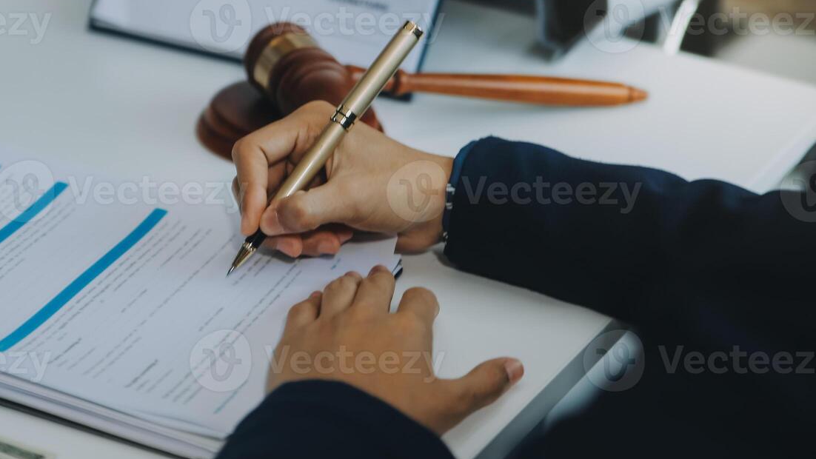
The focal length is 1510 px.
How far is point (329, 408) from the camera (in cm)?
58.9
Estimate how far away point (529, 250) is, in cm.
69.6
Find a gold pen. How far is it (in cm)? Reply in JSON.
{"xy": [339, 125], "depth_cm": 69.7}
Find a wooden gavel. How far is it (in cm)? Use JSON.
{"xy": [331, 81], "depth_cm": 74.9}
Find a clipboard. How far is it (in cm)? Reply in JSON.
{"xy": [201, 51], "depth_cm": 89.3}
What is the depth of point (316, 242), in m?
0.699
